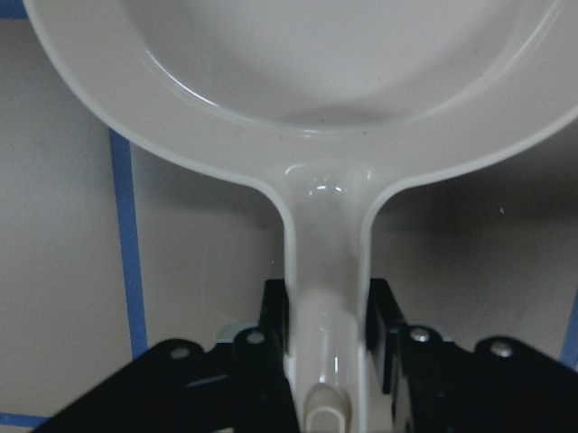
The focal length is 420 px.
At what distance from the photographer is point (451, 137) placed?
0.156 metres

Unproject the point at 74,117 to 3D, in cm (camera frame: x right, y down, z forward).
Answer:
(-10.9, -4.9, 20.8)

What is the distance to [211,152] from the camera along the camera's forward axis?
155 millimetres

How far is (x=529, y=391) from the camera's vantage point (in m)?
0.090

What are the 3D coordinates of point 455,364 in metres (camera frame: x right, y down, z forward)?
(0.039, 0.035, 0.099)

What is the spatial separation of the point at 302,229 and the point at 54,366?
182mm

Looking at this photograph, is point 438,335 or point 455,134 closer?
point 438,335

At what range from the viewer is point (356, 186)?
0.155 meters

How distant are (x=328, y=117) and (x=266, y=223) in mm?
63

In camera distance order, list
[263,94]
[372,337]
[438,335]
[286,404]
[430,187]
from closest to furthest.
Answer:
[286,404] → [438,335] → [372,337] → [263,94] → [430,187]

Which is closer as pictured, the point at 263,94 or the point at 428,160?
the point at 428,160

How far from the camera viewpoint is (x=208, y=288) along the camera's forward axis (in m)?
0.220

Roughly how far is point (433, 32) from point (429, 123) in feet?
0.122

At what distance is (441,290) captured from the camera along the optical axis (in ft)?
0.698

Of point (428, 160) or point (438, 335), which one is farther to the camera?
point (428, 160)

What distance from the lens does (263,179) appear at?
5.92 inches

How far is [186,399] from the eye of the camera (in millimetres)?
92

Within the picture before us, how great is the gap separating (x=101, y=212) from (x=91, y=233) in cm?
1.3

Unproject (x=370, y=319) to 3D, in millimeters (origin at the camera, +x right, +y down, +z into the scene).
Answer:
(26, 35, 139)

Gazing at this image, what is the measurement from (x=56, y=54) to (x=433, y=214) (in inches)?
6.74

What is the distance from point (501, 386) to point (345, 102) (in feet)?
0.405

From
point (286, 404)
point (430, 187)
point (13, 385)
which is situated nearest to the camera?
point (286, 404)

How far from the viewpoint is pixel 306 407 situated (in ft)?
0.475
